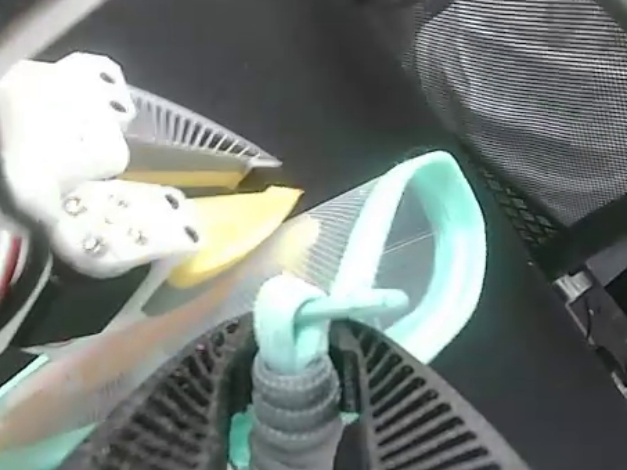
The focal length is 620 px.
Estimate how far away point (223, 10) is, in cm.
47.7
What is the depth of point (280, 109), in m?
0.455
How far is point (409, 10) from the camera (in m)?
0.623
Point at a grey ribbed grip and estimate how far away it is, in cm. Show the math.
Location: (298, 425)
Edges: (252, 430), (341, 430)
Size in the image = 341 - 252 = 89 px
Physical size ≈ 1.7 cm
Depth = focal length · physical size / size in the image = 620 · 1.7 / 89 = 11.8 cm
